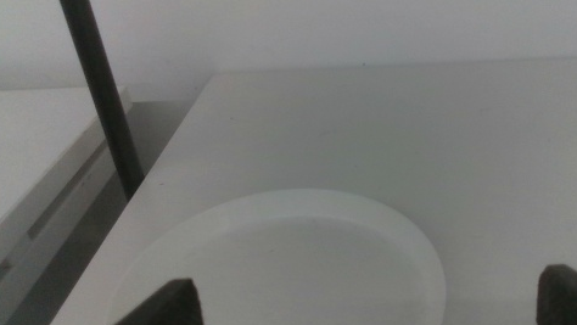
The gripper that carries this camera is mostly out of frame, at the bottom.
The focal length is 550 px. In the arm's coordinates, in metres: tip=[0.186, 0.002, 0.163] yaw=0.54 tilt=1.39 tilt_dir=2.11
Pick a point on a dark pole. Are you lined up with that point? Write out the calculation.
Dark pole: pixel (95, 73)
Going straight down, the gripper lands: below the picture
Gap right in the picture: about -0.193 m
Gap up in the picture: about 0.297 m
Picture right, in the arm's axes = (cos(yaw), sin(yaw)) = (cos(0.54), sin(0.54)) = (0.858, 0.514)
Picture up, in the arm's axes = (-sin(yaw), cos(yaw)) = (-0.514, 0.858)
Move = gap right * picture right + gap up * picture up = -0.193 * (0.858, 0.514) + 0.297 * (-0.514, 0.858) = (-0.318, 0.156) m
Target = tip + move = (0.186, 0.002) + (-0.318, 0.156) = (-0.132, 0.158) m
Length of the move = sqrt((-0.318)^2 + 0.156^2) = 0.354 m
Lined up (within 0.02 m)? 0.354 >= 0.02, so no
